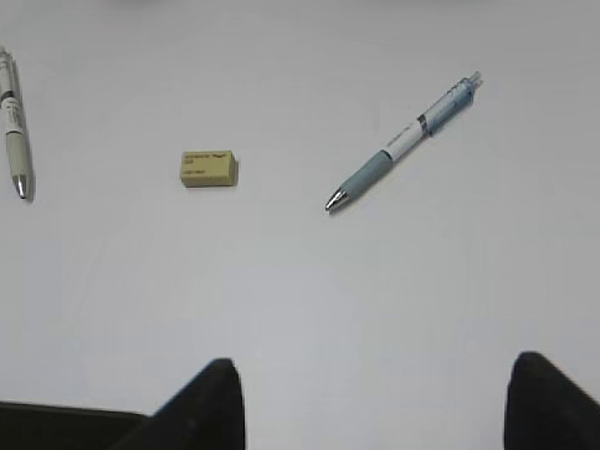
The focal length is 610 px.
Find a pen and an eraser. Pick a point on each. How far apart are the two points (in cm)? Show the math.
Pen: pixel (459, 98), depth ≈ 40.6 cm
Eraser: pixel (204, 168), depth ≈ 38.7 cm
Difference in the image plane ≈ 17.1 cm
Depth difference = 40.6 - 38.7 = 1.9 cm
Total distance = √(difference in the image plane² + depth difference²) = √(17.1² + 1.9²) = 17.2 cm
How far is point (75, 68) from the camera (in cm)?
44.8
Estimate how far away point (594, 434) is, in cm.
8.8
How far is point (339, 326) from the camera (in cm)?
34.5
